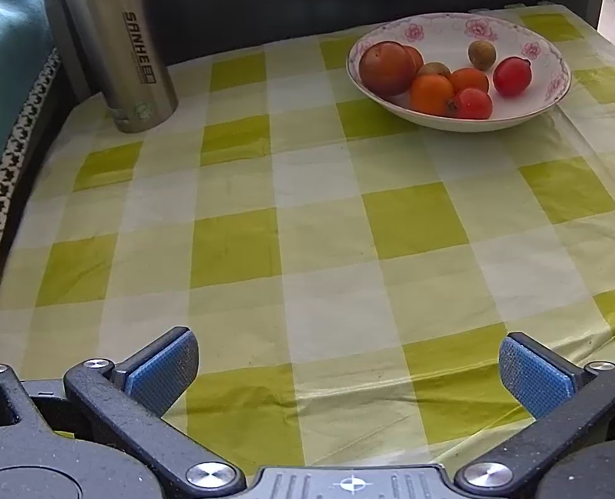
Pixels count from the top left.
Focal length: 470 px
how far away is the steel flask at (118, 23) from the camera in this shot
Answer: 0.314 m
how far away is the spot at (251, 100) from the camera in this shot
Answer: 0.391 m
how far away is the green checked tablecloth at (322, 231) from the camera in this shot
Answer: 0.284 m
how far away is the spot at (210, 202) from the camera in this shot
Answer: 0.313 m
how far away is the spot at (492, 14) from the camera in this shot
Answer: 0.429 m
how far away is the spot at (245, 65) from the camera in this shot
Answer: 0.434 m
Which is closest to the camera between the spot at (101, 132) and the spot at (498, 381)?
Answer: the spot at (498, 381)
